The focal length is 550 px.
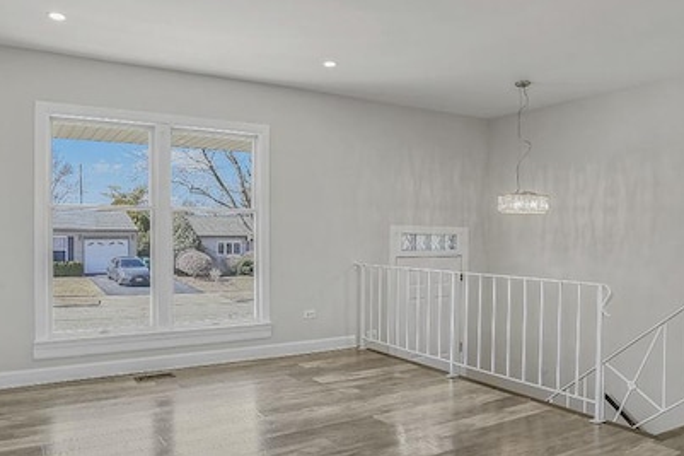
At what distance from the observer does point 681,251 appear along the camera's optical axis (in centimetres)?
522

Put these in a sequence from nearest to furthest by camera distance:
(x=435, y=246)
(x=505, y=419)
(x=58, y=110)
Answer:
(x=505, y=419)
(x=58, y=110)
(x=435, y=246)

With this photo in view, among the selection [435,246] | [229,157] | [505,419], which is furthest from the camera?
[435,246]

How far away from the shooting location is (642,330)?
18.1ft

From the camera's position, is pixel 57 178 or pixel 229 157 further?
pixel 229 157

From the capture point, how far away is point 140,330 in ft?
15.4

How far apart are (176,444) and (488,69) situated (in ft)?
13.1

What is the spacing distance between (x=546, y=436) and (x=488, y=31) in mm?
2784

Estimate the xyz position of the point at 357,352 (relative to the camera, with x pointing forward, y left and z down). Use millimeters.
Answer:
(5542, -149, 1274)

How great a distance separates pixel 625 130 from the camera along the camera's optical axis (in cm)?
569

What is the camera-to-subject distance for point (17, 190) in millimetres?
4198

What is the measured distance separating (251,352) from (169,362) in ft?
2.58

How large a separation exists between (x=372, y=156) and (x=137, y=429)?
3787mm

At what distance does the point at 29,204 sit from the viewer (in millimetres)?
4240

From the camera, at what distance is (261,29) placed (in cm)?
396

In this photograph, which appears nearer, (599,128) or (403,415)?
(403,415)

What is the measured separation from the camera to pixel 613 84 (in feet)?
18.1

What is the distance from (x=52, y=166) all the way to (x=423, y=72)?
3322mm

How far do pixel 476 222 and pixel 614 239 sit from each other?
168 centimetres

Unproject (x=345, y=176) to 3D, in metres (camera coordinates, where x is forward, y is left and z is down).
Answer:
(5.84, -0.03, -0.53)

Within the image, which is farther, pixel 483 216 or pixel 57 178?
pixel 483 216

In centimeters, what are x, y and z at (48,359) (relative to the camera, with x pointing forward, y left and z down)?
(427, 238, 107)

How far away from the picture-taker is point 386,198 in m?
6.14
